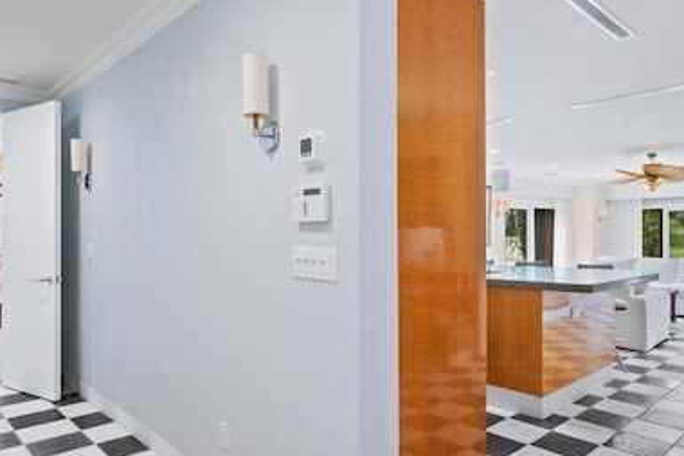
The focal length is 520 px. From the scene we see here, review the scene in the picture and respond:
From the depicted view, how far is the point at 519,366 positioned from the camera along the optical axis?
3.51 meters

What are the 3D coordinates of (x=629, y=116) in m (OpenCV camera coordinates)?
(3.16, -1.22, 5.51)

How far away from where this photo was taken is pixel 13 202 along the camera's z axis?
14.5ft

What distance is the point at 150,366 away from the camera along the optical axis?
3.07m

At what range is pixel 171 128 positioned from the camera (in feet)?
9.44

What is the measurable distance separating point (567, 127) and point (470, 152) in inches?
176

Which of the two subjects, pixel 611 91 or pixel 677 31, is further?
pixel 611 91

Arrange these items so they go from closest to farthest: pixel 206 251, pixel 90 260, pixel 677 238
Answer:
pixel 206 251
pixel 90 260
pixel 677 238

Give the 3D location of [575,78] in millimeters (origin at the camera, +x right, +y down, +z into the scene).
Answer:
(1960, -1249, 4243)

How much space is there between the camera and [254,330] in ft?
7.22

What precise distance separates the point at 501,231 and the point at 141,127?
9.18 meters

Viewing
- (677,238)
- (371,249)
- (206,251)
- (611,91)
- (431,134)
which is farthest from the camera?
(677,238)

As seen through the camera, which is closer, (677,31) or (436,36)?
(436,36)

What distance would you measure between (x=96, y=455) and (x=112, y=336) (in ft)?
2.62

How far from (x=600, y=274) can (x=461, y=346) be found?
2.71 metres

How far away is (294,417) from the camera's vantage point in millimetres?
1991

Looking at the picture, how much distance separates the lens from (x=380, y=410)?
5.92 ft

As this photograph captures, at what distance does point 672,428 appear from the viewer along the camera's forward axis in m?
3.18

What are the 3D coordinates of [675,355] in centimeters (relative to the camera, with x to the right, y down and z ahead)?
(347, 133, 513)

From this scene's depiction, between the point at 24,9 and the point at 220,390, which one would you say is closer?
the point at 220,390

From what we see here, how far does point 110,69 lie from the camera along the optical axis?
3659 millimetres

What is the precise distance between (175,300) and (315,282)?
122 centimetres

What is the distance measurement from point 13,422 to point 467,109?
354cm
